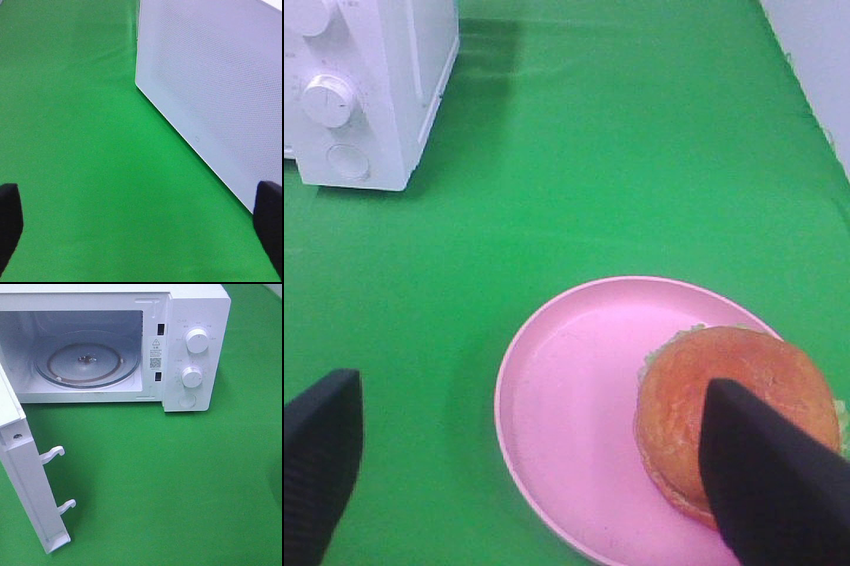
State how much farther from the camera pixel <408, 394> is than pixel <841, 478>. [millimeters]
306mm.
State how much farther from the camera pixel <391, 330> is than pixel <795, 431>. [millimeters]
325mm.
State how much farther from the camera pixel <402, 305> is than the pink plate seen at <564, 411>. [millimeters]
60mm.
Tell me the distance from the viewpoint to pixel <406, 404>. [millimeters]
391mm.
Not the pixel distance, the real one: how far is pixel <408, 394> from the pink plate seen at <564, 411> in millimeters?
106mm.
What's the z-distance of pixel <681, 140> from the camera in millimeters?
621mm.
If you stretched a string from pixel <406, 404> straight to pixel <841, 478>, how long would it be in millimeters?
339mm.
